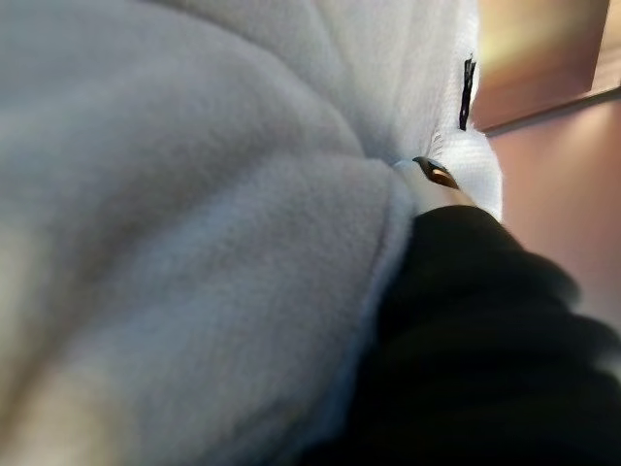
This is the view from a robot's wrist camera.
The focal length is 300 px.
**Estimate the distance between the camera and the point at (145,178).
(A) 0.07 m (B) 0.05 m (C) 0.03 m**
B

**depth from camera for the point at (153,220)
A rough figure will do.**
0.05 m.

